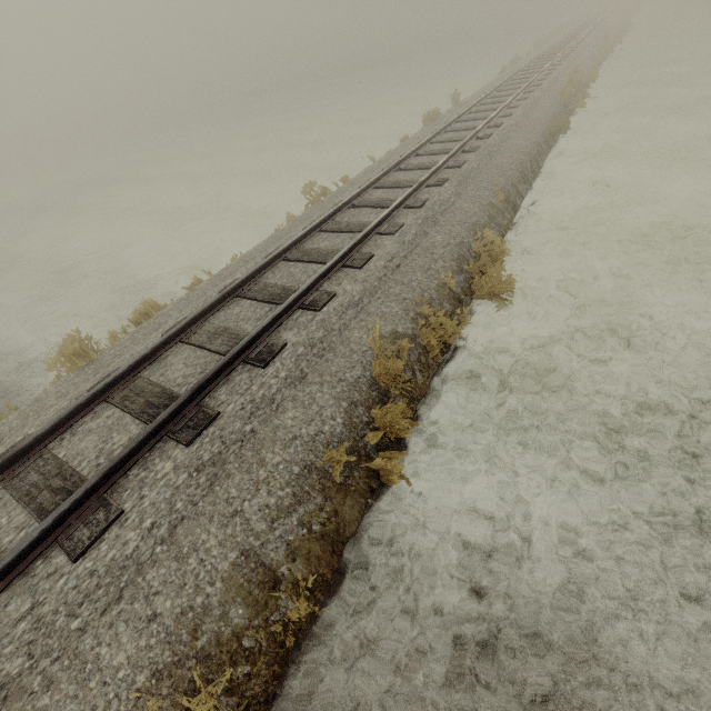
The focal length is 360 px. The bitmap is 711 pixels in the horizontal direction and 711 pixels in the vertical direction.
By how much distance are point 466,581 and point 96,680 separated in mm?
3198

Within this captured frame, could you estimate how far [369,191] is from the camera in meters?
9.98

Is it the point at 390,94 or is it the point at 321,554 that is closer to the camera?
the point at 321,554

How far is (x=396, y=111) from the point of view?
26922 mm

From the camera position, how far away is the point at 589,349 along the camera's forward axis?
550 cm

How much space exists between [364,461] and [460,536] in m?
1.27

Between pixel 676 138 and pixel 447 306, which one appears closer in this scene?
pixel 447 306

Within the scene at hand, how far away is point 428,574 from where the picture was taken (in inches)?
139

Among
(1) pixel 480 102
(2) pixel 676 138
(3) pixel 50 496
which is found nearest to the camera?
(3) pixel 50 496

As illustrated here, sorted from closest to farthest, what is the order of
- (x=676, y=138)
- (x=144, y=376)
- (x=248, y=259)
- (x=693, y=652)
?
(x=693, y=652) → (x=144, y=376) → (x=248, y=259) → (x=676, y=138)

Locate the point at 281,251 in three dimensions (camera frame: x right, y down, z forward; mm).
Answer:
(-1570, -2207, 7555)

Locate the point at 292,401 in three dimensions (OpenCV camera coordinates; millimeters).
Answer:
(-825, 606, 4672)

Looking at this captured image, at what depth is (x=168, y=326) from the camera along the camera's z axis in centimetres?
657

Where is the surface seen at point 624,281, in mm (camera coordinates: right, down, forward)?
(5059, -1387, 6676)

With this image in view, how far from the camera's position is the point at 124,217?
57.9 ft

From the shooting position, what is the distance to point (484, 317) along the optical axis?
6480mm

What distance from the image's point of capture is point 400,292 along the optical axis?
6098mm

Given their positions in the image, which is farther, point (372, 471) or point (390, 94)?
point (390, 94)

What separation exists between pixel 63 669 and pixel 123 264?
1239 cm
